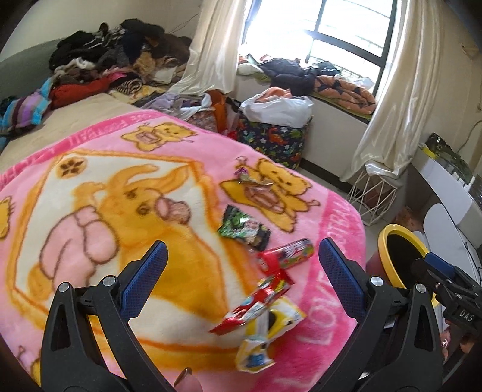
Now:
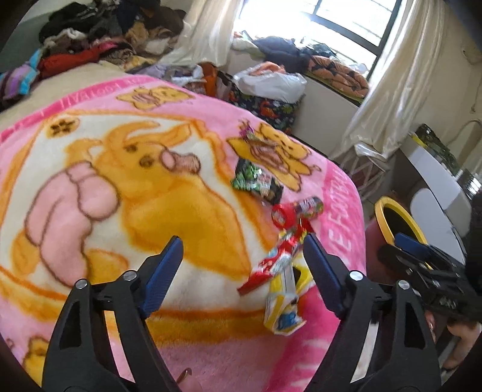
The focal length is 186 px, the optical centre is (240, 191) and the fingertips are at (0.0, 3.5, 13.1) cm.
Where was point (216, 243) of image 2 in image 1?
[198, 289]
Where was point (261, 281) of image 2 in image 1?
[234, 325]
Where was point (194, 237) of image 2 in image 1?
[179, 282]
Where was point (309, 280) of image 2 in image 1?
[283, 325]
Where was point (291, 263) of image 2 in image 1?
[267, 310]
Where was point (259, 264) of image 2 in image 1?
[233, 311]
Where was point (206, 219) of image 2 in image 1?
[191, 267]
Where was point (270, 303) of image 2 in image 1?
[242, 344]
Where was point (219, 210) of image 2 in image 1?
[204, 258]
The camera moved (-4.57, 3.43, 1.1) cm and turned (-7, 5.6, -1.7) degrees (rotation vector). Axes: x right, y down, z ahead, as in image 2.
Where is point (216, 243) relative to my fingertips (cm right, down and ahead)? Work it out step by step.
In image 1: (198, 289)
Lens distortion: too large to triangulate
Depth ≈ 18.4 cm
Right of the camera ≈ -2.5 cm
Down from the camera ≈ 5.3 cm
From the fingertips = (right, down, depth) - fingertips = (-2.5, 5.3, 18.4) - (0.0, 3.5, 13.1) = (-2.5, 1.8, 5.3) cm
Between the fingers? no
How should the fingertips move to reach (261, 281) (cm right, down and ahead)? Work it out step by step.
In image 1: (234, 325)
Lens distortion: too large to triangulate
Depth ≈ 15.4 cm
Right of the camera ≈ 1.9 cm
Down from the camera ≈ 8.1 cm
From the fingertips = (right, down, depth) - fingertips = (1.9, 8.1, 15.4) - (0.0, 3.5, 13.1) = (1.9, 4.6, 2.3) cm
Between the fingers? no
